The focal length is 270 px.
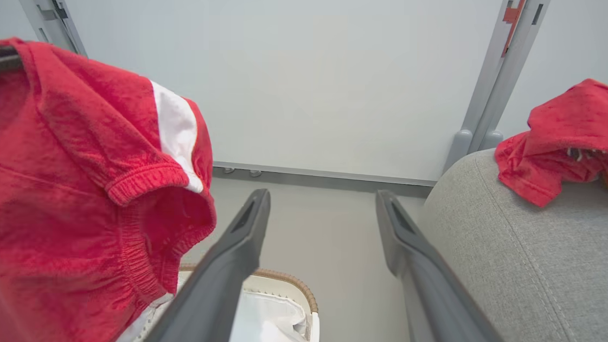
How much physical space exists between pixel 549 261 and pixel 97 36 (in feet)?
3.083

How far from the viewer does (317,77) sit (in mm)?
613

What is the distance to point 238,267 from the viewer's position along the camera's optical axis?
8.1 centimetres

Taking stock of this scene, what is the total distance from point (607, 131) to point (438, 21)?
15.71 inches

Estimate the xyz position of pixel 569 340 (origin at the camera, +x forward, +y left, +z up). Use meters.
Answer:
(0.176, -0.194, -0.124)

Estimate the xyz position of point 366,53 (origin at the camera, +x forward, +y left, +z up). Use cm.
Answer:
(56.4, -13.3, 24.9)

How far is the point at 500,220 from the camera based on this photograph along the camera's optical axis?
10.85 inches

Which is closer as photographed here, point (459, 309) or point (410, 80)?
point (459, 309)

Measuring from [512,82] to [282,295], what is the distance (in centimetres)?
62.3

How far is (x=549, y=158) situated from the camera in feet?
0.827

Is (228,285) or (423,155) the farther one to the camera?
(423,155)

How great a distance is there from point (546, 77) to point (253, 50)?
2.046 feet

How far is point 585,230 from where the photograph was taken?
0.225 m

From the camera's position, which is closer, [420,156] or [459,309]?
[459,309]

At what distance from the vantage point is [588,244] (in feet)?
0.705

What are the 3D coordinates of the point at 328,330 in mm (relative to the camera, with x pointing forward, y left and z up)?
(487, -46, -296)

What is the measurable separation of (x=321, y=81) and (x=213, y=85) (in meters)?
0.271

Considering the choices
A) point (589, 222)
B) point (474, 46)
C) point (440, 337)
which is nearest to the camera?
point (440, 337)

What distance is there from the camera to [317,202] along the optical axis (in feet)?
2.512

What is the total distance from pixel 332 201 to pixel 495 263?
524 millimetres

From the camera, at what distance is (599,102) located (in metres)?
0.214

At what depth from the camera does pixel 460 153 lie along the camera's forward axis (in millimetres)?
633

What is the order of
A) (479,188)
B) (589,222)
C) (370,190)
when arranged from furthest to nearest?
(370,190), (479,188), (589,222)
